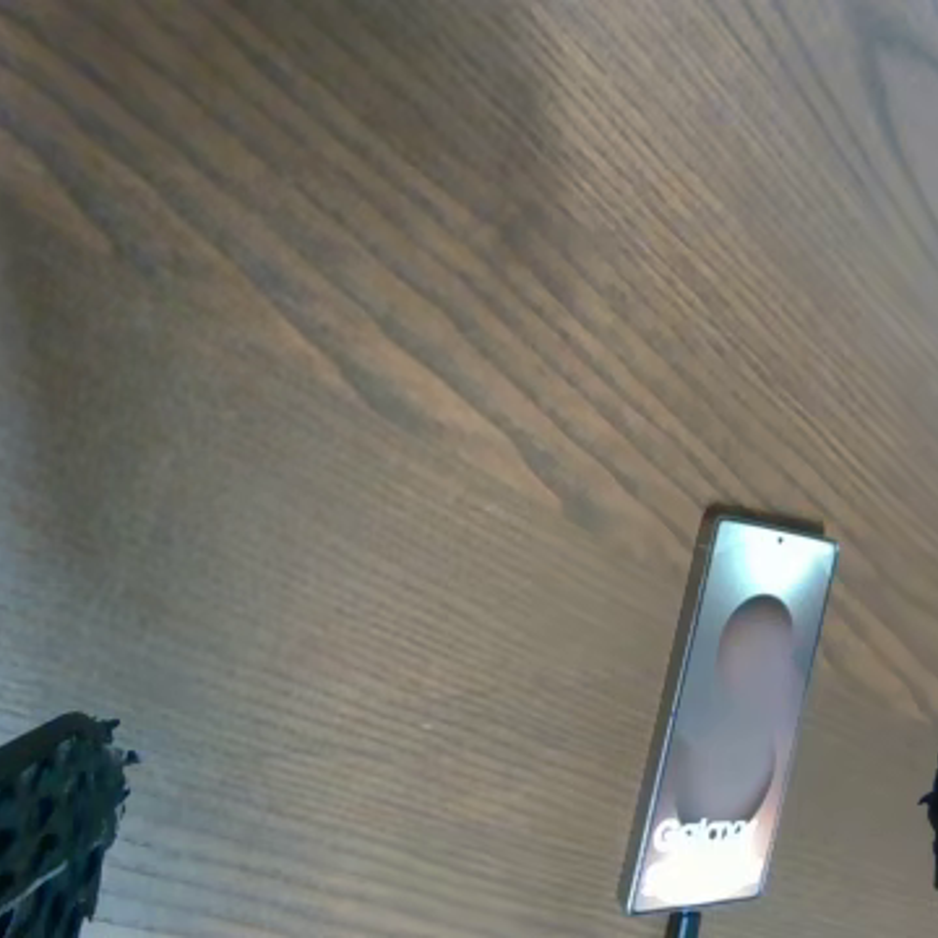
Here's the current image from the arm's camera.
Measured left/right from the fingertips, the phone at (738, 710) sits 8.6 centimetres to the right.
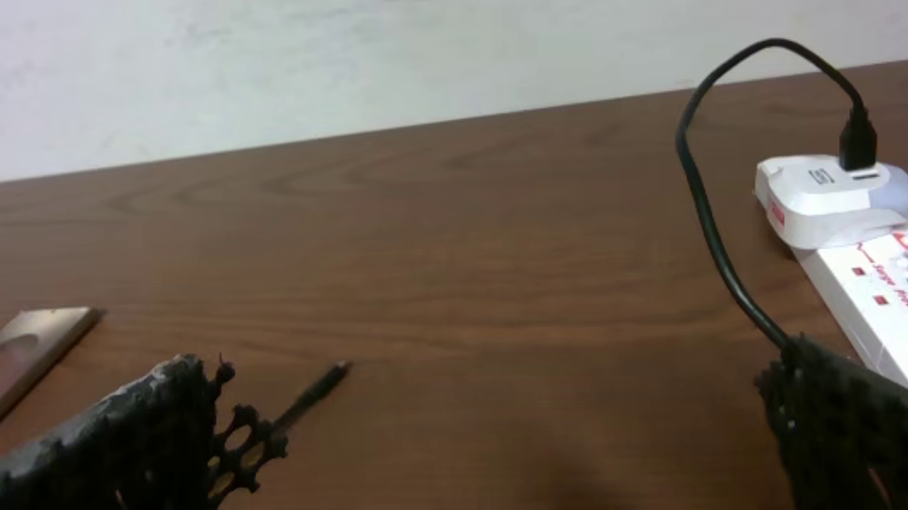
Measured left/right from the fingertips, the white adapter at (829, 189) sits 19.4 centimetres to the right.
